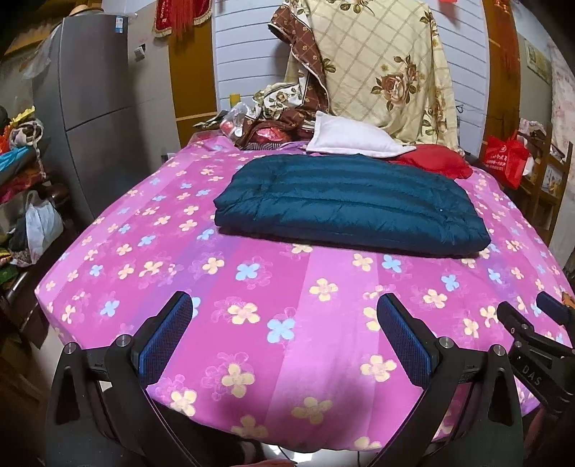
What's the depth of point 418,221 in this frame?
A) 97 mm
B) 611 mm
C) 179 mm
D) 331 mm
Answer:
D)
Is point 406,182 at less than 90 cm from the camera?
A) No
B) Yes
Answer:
B)
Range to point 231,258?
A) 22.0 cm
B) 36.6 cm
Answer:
B)
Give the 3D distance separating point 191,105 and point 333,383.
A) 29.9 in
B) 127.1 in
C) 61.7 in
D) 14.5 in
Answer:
C)
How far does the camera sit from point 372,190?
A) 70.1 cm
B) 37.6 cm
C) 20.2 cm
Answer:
B)
